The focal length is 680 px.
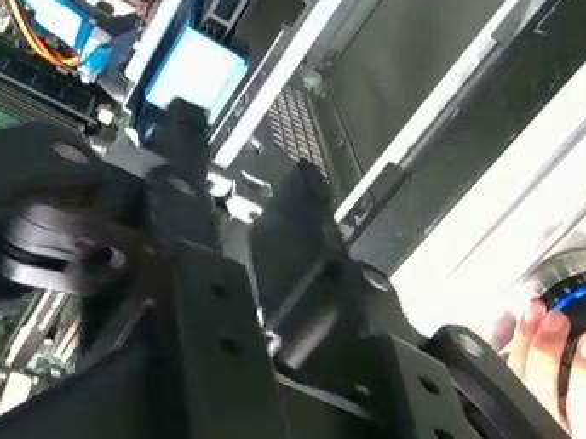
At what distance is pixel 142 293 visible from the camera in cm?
9.5

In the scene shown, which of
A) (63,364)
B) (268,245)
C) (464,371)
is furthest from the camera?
(63,364)

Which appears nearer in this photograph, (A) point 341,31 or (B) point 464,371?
(B) point 464,371

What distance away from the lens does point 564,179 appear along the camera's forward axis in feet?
1.395

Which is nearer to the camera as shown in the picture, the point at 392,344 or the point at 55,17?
the point at 392,344

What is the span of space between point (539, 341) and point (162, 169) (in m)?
0.366

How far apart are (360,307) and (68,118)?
26.1 centimetres

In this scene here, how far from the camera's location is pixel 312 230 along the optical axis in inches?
5.18

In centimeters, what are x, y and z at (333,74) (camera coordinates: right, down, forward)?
(2.0, -7.6, 35.6)

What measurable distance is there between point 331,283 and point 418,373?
29 millimetres

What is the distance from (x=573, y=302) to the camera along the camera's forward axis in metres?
0.437

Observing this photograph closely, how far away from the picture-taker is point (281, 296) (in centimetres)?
12.7

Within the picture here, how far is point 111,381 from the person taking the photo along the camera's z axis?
75 millimetres

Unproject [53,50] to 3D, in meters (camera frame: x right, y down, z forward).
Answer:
(-0.109, -0.078, 0.296)

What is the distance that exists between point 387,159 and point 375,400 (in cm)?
12.5

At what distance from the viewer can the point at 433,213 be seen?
21.4 cm

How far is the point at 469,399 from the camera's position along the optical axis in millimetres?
114

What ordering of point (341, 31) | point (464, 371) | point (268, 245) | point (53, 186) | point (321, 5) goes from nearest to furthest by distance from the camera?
point (53, 186), point (464, 371), point (268, 245), point (321, 5), point (341, 31)

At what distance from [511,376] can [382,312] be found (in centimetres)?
2.3

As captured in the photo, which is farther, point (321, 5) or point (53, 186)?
point (321, 5)

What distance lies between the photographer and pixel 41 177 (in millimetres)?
94

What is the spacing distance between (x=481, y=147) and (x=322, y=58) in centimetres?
17.4

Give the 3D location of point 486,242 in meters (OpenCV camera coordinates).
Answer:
(0.119, 0.014, 0.444)
